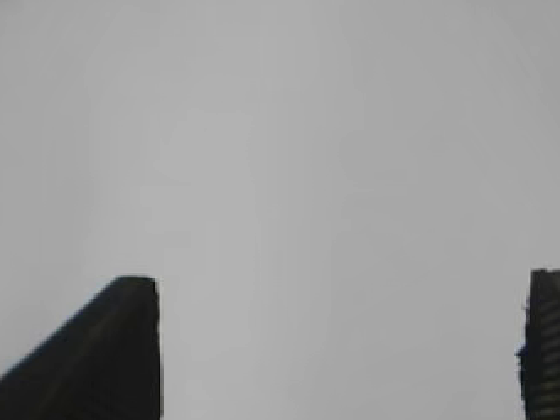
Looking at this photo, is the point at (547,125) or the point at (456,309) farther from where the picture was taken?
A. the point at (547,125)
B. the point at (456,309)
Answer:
A
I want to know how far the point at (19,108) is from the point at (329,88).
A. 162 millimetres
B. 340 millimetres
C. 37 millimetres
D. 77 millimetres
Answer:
A
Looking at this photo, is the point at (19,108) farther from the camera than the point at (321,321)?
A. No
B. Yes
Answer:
B
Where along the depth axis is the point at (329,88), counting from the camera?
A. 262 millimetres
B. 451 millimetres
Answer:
B
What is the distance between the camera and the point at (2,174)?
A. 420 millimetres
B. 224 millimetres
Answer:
A
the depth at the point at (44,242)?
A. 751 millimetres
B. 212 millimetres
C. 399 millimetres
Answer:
C
